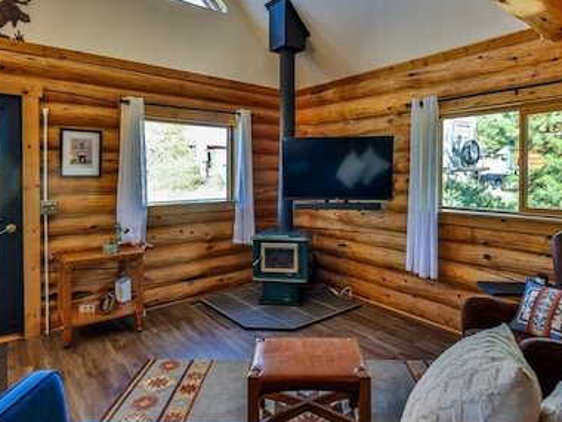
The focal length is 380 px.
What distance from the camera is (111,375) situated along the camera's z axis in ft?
9.25

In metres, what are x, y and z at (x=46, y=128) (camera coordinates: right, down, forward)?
(-2.15, -0.77, 3.48)

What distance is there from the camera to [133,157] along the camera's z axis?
12.6 feet

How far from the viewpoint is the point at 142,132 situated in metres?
3.84

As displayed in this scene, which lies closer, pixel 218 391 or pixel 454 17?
pixel 218 391

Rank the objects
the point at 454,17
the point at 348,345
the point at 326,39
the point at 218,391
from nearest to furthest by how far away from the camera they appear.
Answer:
1. the point at 348,345
2. the point at 218,391
3. the point at 454,17
4. the point at 326,39

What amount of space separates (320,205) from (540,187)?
204 centimetres

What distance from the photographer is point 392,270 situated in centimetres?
409

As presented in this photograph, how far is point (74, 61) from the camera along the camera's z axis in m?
3.57

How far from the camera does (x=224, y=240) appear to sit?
4.75 metres

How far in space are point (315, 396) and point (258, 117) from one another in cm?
353

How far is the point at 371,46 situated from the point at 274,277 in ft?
8.72

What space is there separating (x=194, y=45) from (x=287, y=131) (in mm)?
1449

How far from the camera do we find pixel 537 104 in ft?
9.69

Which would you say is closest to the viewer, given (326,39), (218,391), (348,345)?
(348,345)

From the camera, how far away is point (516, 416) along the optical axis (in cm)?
87

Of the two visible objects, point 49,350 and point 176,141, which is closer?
point 49,350

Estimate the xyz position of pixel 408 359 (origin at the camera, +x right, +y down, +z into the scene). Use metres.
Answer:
(1.02, 1.16, 3.02)

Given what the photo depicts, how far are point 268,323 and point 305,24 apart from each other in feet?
10.7

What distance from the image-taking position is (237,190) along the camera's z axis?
4.60 metres

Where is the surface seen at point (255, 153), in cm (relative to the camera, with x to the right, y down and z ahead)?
(-34, -77, 496)

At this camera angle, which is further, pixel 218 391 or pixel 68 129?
pixel 68 129

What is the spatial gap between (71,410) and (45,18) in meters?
3.24
